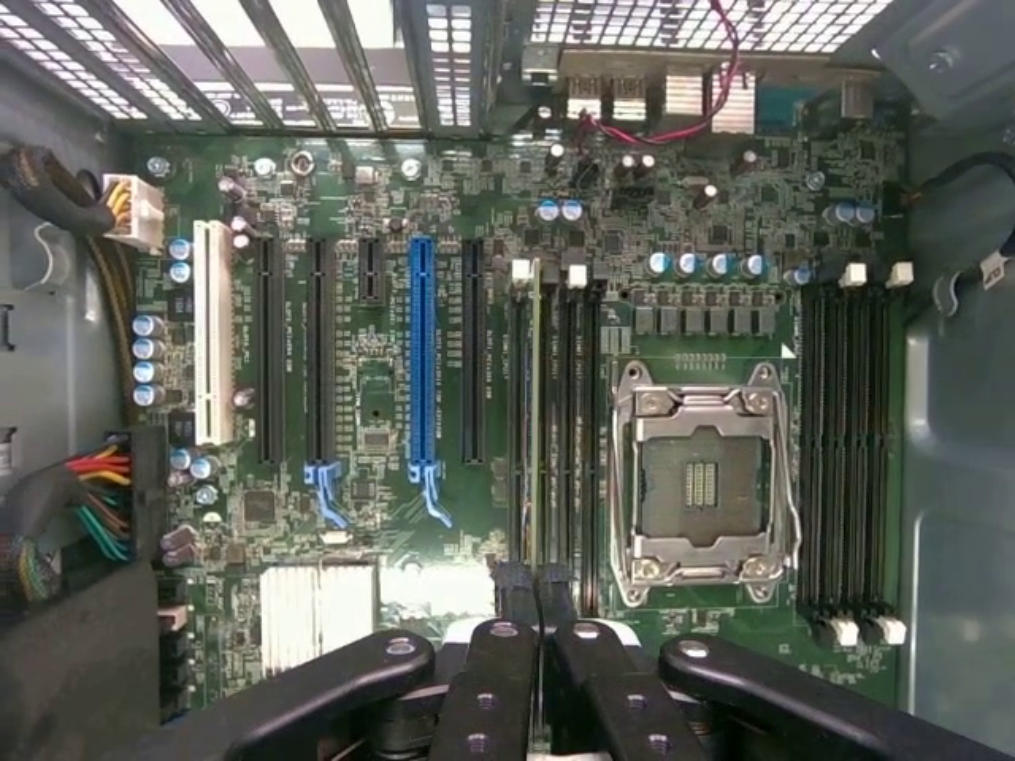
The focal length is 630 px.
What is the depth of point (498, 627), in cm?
11.1
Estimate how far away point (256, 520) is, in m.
0.253
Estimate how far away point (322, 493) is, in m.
0.240
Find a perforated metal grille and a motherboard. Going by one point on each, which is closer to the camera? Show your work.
Perforated metal grille: pixel (682, 24), depth ≈ 20.7 cm
Motherboard: pixel (438, 363), depth ≈ 25.6 cm
Comparison: 20.7 < 25.6
Answer: perforated metal grille
